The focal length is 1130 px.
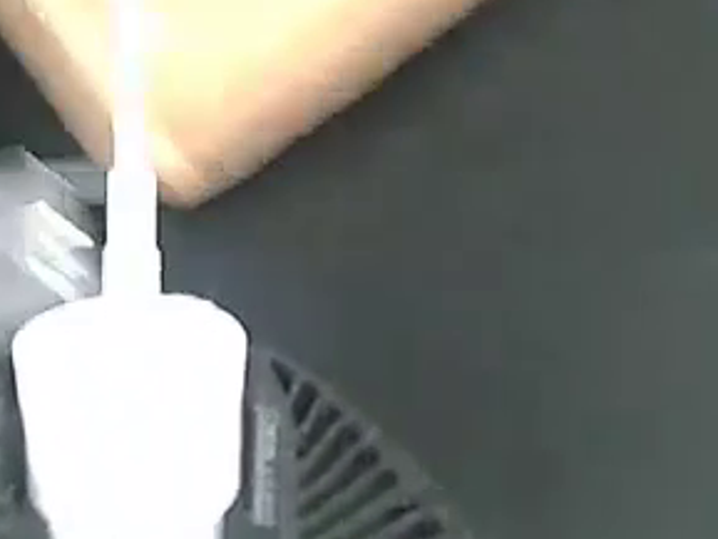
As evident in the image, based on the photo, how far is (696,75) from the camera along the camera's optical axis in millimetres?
365

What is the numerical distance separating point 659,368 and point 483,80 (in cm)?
11.2

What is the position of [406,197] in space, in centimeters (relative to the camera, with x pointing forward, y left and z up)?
(32.6, -1.3, 2.1)

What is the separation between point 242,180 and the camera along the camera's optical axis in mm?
302

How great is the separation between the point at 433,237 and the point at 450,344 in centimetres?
3.3

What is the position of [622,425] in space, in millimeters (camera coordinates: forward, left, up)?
(372, -82, -49)

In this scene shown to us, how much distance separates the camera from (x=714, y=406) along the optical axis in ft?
1.269

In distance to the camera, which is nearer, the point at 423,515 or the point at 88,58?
the point at 423,515

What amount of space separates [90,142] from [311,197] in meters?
0.069

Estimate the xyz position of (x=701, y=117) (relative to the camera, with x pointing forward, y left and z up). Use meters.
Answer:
(0.368, -0.105, 0.047)

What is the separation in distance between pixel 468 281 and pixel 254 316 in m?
0.068

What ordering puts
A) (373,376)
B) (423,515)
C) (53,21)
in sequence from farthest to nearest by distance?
(373,376), (53,21), (423,515)

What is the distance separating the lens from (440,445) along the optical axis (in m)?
0.344

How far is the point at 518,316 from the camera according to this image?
1.144 ft

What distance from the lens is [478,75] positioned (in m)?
0.330

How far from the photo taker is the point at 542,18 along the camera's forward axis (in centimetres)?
33.7

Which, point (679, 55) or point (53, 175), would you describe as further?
point (679, 55)

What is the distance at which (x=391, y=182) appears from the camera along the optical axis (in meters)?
0.323

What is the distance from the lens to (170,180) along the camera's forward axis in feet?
0.803

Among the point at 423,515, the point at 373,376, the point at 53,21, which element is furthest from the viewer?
the point at 373,376

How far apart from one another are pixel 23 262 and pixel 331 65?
88mm

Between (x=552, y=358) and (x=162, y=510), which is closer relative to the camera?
(x=162, y=510)

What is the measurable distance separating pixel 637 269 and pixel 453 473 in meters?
0.086
